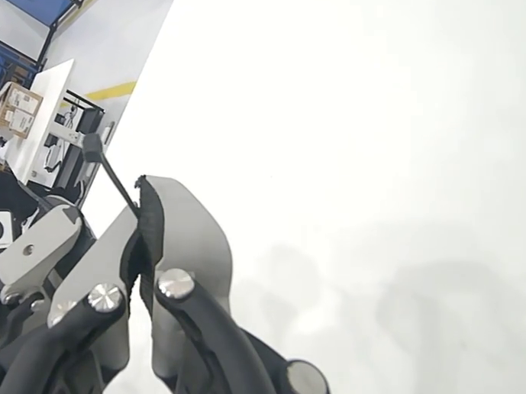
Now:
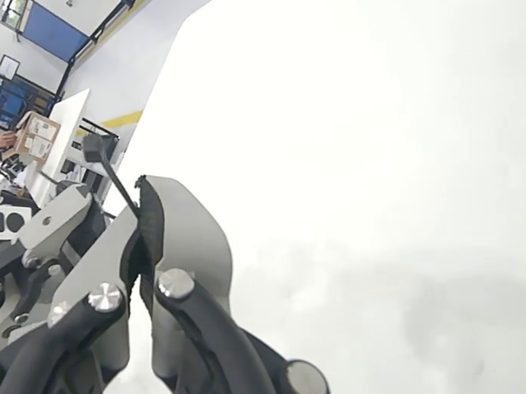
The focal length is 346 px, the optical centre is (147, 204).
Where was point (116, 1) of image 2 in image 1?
out of view
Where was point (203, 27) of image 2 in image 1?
[197, 4]
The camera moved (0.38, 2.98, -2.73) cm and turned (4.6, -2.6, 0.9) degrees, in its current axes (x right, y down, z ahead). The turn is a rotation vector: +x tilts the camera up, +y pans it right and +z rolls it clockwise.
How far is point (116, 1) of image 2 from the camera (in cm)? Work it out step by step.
Match in image 1: out of view, so can't triangulate
Depth by eye ≈ 373.7 cm
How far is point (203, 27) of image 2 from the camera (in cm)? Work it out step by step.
Match in image 1: (197, 4)
Lens distortion: small
With the camera's turn undone = (197, 4) rotated by (-4.6, 2.6, -0.9) degrees = (208, 37)
Shift in y = 37 − 27 = 10 px
Pixels from centre = 37 − 204 = -167 px
Depth = (focal length × move down − pixels from centre × move ahead) / shift = (346 × 2.98 − (-167) × (-2.73)) / 10 = (1031.08 − 455.91) / 10 = 575.17 / 10 = 57.5 cm
